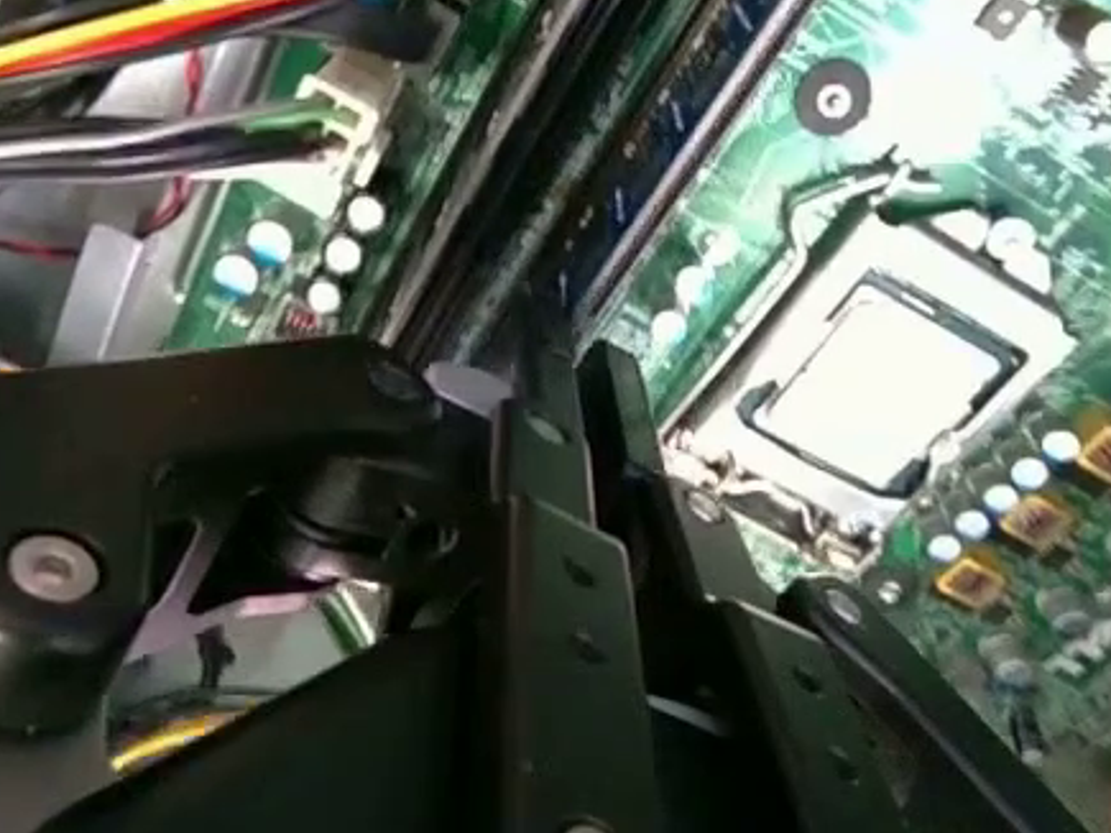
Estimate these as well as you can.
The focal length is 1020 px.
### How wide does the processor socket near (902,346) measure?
56 millimetres

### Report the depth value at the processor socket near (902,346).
177 millimetres

